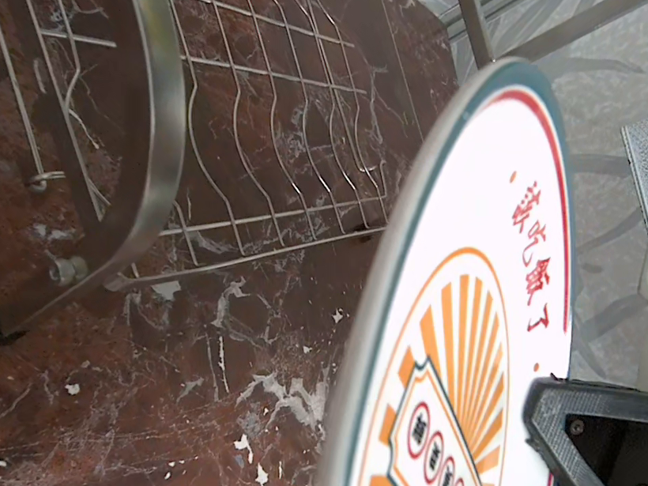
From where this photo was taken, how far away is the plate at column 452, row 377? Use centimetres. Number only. 12.4
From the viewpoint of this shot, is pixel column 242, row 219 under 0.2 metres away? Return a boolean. False
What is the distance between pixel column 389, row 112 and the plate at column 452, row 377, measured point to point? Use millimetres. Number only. 506
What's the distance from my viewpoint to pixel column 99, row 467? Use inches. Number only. 9.8
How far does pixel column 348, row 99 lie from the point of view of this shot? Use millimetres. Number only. 536
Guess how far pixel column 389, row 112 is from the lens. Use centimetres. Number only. 60.2
